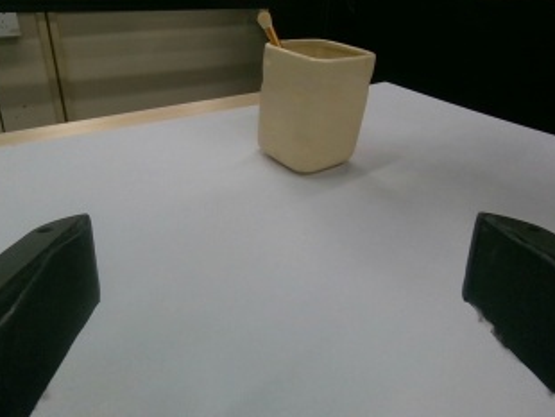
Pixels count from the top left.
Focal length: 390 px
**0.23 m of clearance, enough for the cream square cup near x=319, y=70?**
Yep

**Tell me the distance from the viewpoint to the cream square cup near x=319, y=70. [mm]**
319

